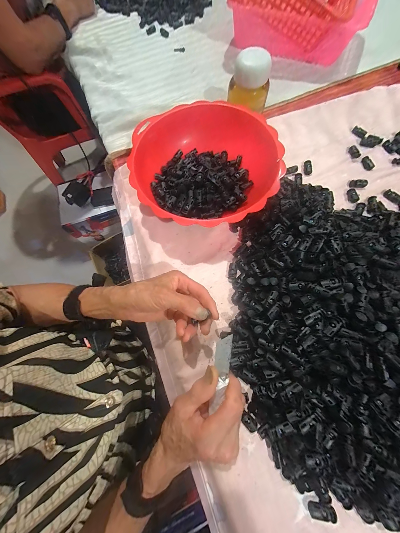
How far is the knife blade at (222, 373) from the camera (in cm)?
21.3
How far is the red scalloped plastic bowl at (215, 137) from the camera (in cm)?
33.0
